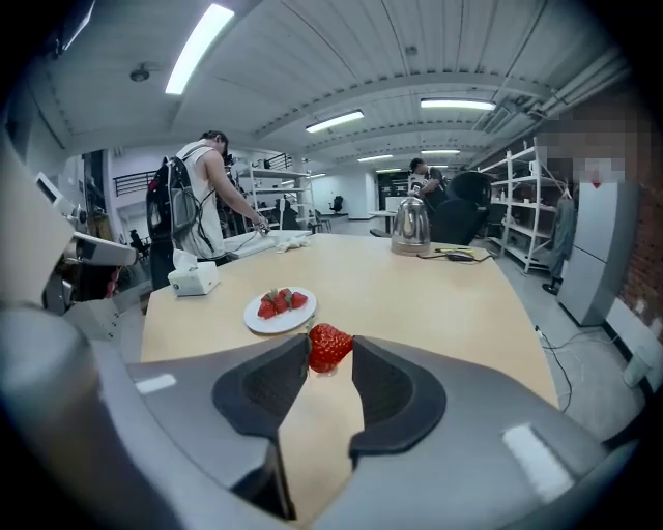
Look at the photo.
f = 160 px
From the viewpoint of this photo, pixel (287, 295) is 31.6 cm away.
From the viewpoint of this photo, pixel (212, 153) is 66.6 cm away.
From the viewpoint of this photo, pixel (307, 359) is 9.6 cm away.
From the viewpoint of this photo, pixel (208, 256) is 77.6 cm away.
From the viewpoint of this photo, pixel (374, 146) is 438.0 cm away.
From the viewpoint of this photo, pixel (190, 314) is 29.9 cm away.
